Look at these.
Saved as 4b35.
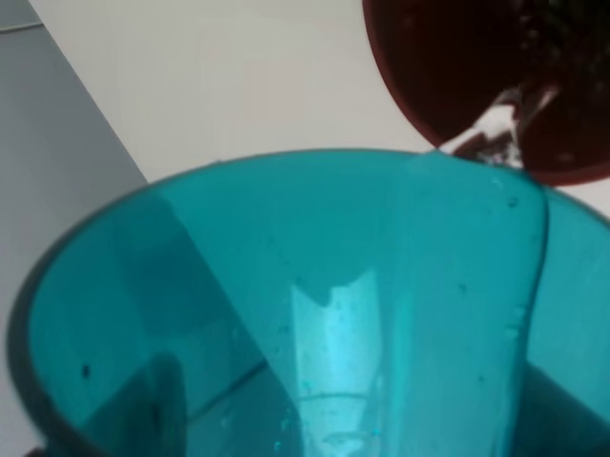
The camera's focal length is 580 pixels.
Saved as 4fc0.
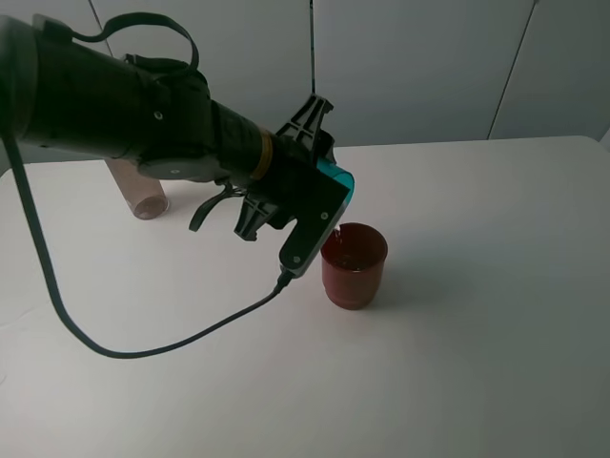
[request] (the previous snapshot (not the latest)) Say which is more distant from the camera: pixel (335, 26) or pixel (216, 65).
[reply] pixel (216, 65)
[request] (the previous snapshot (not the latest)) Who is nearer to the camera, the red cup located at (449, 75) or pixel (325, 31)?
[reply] The red cup located at (449, 75) is closer to the camera.
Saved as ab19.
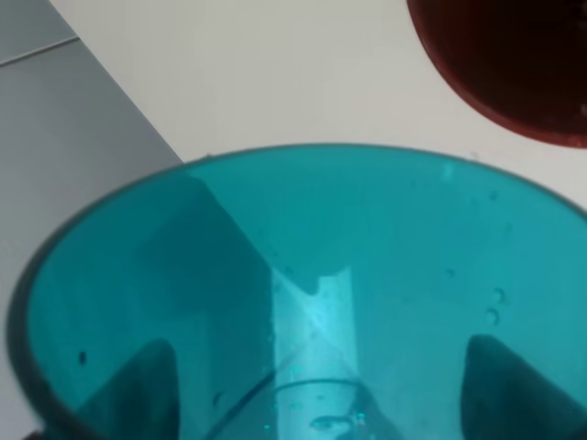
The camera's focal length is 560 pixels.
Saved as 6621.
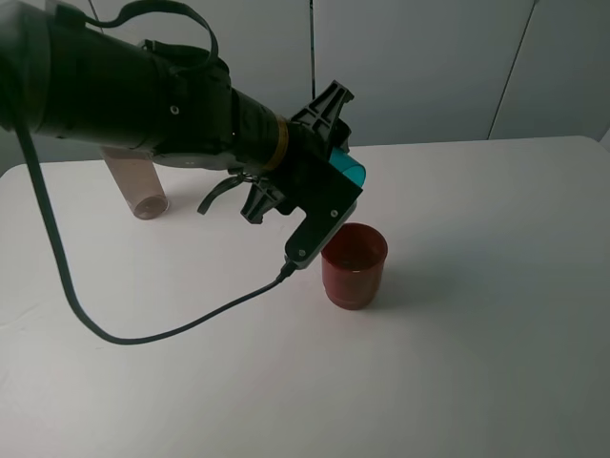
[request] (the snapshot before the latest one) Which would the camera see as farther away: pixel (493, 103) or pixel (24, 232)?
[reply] It's pixel (24, 232).
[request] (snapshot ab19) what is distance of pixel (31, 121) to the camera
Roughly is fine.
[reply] Pixel (31, 121) sits about 50 centimeters away.
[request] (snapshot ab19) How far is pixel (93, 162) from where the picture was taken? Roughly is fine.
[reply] Around 51 centimeters.
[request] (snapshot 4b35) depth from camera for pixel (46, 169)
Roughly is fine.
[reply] Estimated at 49 centimeters.
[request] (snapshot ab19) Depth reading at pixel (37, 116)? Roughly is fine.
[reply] It's 50 centimeters away.
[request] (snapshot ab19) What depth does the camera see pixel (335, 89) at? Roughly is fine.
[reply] About 30 centimeters from the camera.
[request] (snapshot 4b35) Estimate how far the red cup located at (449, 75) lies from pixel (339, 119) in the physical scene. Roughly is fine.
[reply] Just about 13 centimeters.
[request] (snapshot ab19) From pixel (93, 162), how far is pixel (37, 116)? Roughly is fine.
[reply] Estimated: 6 centimeters.
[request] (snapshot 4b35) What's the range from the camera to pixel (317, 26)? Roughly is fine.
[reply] Pixel (317, 26) sits about 27 centimeters away.
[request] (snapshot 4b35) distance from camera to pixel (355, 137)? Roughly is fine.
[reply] I'd say 28 centimeters.
